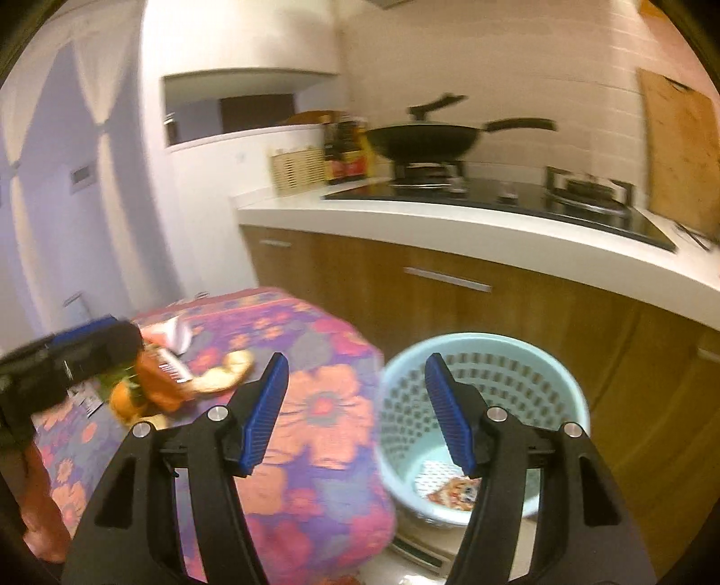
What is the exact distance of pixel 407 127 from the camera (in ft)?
1.66

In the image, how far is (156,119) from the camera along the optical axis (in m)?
0.50

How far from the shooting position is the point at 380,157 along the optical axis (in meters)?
1.02

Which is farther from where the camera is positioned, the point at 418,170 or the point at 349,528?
the point at 418,170

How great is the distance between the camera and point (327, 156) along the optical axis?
902 millimetres

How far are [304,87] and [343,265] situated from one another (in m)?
1.08

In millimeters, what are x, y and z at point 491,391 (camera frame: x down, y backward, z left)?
(158, -386, -210)

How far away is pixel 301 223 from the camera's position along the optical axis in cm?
58.7

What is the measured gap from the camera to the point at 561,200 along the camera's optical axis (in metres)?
0.40

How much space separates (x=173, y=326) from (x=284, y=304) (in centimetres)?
17.2

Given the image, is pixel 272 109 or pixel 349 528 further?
pixel 272 109

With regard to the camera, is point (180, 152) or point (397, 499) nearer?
point (397, 499)

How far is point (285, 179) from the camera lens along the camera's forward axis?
81.7 centimetres

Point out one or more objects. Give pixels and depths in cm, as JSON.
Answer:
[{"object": "printed packet", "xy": [450, 488], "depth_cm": 32.4}, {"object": "white countertop", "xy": [450, 230], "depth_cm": 35.7}, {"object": "curled pale peel", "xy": [227, 371], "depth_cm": 27.4}, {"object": "black wok", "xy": [423, 140], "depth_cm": 53.5}, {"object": "orange wrappers", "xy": [158, 383], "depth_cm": 19.9}, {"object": "pale turquoise plastic basket", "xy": [554, 374], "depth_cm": 28.4}]

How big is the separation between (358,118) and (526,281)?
0.94m

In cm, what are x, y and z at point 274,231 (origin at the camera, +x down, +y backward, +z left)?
(-16.1, -69.3, 22.2)

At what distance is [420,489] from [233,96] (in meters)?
1.46

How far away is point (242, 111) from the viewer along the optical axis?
1011 mm
